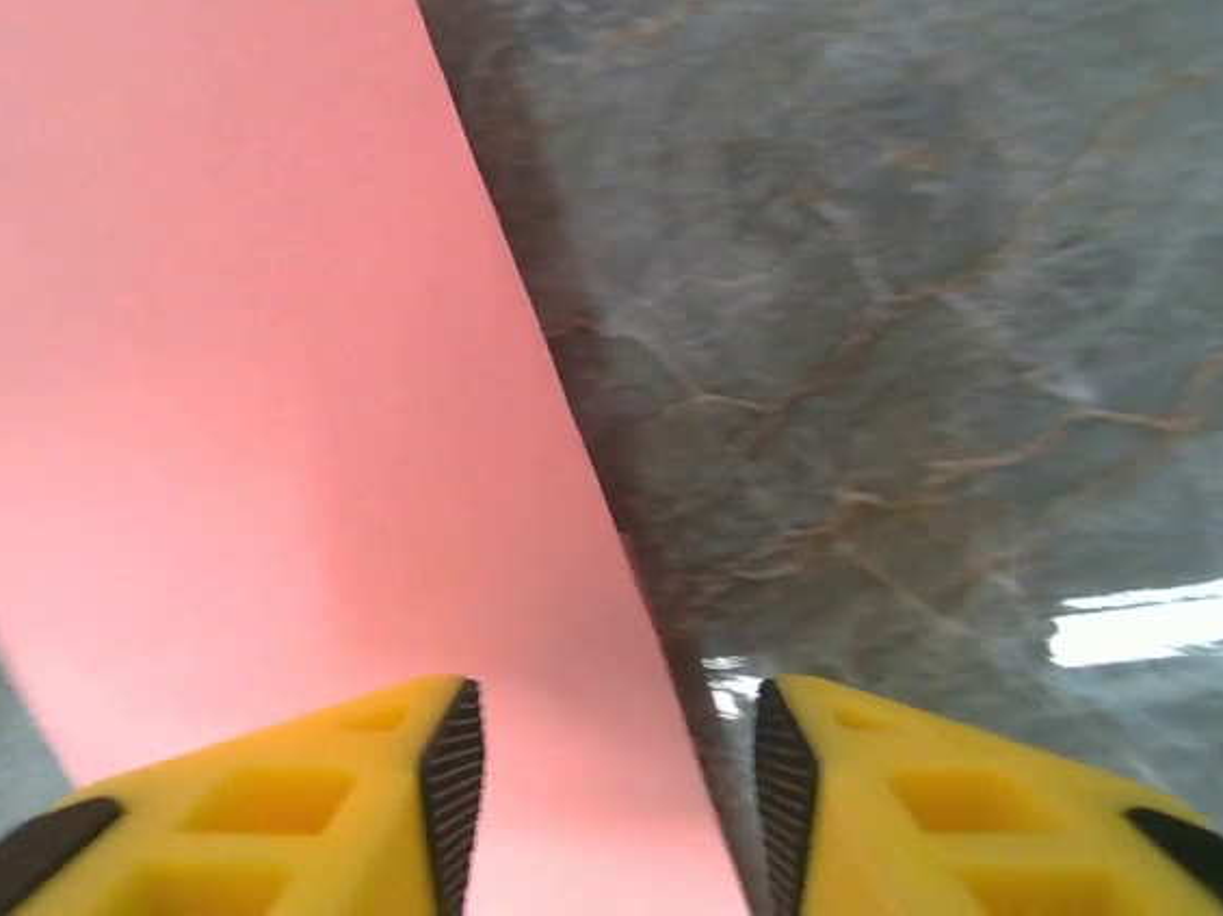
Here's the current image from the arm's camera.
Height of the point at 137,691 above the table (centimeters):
0.0
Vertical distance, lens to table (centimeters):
9.6
